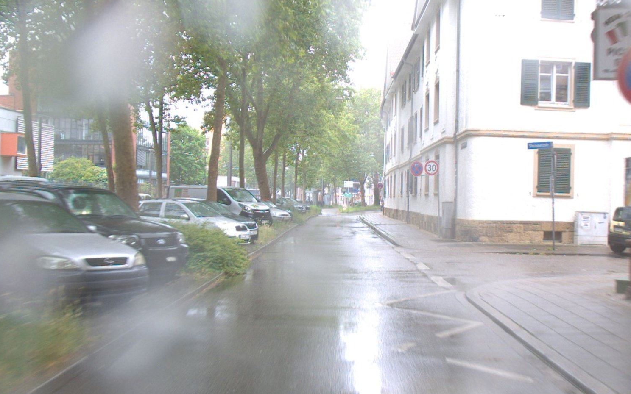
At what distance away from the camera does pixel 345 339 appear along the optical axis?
7.52 metres

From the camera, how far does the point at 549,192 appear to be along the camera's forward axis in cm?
2388

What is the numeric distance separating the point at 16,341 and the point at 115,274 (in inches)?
115

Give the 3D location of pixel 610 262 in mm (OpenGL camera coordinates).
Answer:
(2481, -530, -5627)

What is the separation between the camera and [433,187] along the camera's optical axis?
1210 inches

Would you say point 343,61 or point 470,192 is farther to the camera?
point 343,61

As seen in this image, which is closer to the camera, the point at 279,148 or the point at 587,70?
the point at 587,70

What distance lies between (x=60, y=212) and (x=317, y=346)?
3.52 meters

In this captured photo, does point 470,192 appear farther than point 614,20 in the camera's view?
Yes

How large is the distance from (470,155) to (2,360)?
2044 centimetres

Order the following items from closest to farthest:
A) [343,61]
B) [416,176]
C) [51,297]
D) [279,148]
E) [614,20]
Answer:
[614,20]
[51,297]
[416,176]
[343,61]
[279,148]

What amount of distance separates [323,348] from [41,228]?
12.0 feet

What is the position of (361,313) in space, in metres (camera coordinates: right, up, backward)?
(0.62, -1.49, -9.13)

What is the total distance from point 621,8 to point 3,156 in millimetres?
57052

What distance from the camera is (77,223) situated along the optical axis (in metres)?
8.33

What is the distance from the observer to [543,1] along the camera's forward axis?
226 inches

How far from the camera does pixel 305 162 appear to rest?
71479 mm

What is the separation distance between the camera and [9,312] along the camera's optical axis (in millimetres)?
6657

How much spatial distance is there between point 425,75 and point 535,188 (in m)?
10.7

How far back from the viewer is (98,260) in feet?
27.2

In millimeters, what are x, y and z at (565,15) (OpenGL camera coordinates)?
(2144, 1488, -5775)

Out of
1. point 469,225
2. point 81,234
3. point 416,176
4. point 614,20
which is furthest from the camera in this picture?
point 416,176

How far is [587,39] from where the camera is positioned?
226 inches
